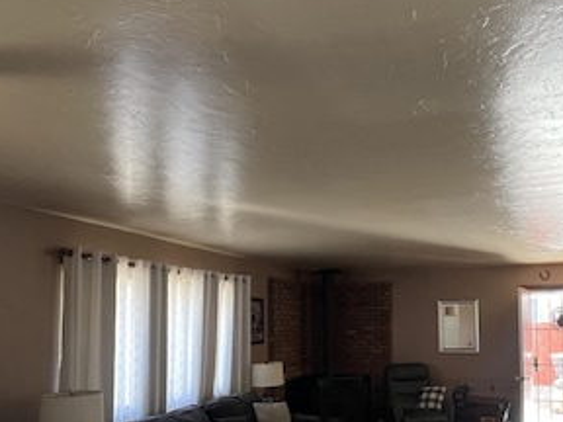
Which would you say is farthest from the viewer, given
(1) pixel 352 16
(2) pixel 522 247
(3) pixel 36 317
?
(2) pixel 522 247

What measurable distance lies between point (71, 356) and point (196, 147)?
2.25 meters

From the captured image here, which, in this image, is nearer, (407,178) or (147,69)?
(147,69)

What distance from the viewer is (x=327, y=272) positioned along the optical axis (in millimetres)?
7270

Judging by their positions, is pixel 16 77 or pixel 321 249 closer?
pixel 16 77

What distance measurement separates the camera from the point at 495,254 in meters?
5.66

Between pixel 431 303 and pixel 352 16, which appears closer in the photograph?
pixel 352 16

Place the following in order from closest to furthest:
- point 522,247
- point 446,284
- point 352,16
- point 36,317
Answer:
point 352,16, point 36,317, point 522,247, point 446,284

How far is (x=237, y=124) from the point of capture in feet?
6.84

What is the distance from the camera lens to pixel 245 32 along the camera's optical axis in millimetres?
1471

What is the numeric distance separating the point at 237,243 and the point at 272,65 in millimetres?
3656

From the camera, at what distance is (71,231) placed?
4.14 metres

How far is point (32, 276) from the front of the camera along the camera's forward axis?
3786mm

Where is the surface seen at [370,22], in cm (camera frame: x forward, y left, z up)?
(138, -23, 45)

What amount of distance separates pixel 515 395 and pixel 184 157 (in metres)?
5.62

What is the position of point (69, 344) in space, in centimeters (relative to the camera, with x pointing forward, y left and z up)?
(388, 143, -96)

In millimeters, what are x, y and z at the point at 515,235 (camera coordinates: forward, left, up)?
(4337, -2012, -208)

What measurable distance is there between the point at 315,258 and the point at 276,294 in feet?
2.69

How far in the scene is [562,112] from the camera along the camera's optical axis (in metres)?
1.82

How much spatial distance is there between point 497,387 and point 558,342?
3.18 ft

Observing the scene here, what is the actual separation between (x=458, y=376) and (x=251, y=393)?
9.19 ft

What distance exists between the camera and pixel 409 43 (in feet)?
4.79

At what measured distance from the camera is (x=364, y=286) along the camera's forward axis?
732 centimetres
